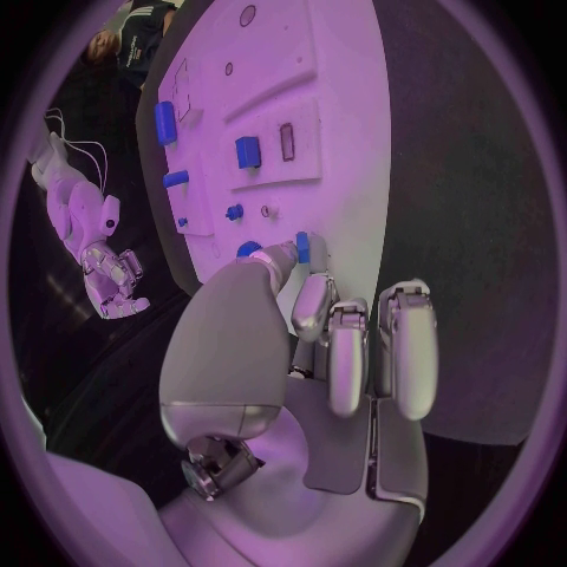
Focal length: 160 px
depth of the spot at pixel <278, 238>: 17 cm
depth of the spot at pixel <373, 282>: 13 cm
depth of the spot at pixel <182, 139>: 19 cm
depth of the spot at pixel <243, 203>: 18 cm
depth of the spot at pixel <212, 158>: 18 cm
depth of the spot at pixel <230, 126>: 14 cm
